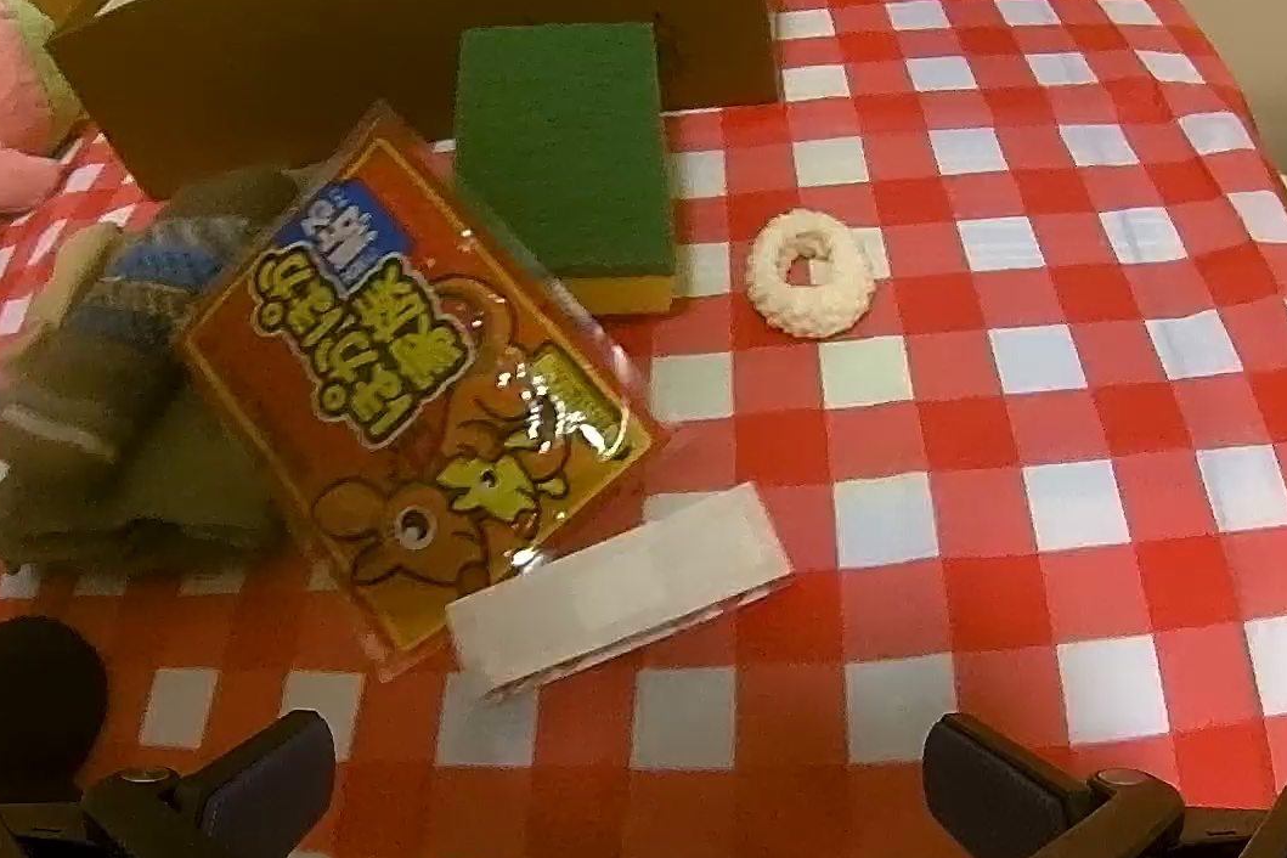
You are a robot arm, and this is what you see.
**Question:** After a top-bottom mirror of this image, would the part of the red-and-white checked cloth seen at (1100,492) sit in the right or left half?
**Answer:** right

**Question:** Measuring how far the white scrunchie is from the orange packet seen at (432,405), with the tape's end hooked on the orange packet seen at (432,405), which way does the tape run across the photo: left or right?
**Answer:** right

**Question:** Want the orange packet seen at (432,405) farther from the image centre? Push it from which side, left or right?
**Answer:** right

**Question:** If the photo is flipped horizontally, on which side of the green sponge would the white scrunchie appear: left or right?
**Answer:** left

